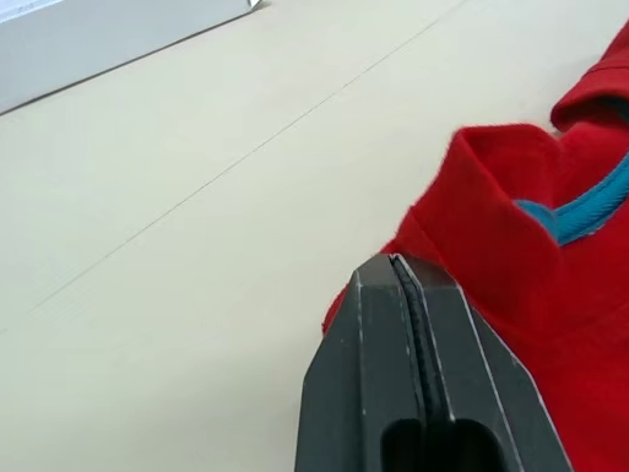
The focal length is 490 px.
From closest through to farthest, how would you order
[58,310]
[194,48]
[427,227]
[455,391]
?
[455,391] < [427,227] < [58,310] < [194,48]

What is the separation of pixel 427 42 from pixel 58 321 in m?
0.285

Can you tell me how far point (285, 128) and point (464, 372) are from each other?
0.239 meters

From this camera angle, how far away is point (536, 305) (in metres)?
0.087

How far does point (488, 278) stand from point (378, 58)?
0.277 meters

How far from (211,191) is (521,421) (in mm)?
209

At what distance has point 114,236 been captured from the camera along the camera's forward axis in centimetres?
24.0

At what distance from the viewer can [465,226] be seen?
8.8cm

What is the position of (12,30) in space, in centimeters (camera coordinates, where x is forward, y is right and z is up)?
(41.6, -25.8, 17.6)

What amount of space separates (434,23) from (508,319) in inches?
12.96

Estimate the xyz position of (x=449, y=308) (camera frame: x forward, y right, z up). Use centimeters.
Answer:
(7.0, 2.0, -1.1)

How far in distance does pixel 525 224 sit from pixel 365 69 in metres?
0.262

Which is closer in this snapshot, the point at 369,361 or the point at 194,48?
the point at 369,361

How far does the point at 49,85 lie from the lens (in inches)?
17.44

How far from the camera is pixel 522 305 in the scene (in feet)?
0.282

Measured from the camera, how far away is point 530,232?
8.2cm

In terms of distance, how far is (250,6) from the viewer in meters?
0.464

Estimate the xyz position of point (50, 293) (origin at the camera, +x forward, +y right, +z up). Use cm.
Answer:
(21.6, -11.6, -2.5)

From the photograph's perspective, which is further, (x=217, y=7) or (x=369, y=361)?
(x=217, y=7)

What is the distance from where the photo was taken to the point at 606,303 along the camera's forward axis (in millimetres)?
97

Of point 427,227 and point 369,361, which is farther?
point 427,227

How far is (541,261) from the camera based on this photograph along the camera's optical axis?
8.3cm

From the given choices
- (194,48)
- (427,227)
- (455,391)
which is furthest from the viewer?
(194,48)
